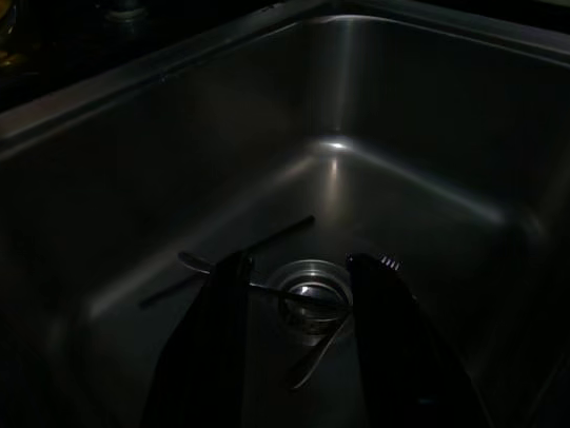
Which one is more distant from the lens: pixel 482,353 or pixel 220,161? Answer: Pixel 220,161, I'd say.
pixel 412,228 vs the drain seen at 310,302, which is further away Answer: Probably pixel 412,228.
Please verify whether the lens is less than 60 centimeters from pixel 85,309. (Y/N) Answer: Y
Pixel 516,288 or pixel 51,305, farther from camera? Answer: Pixel 516,288 is further.
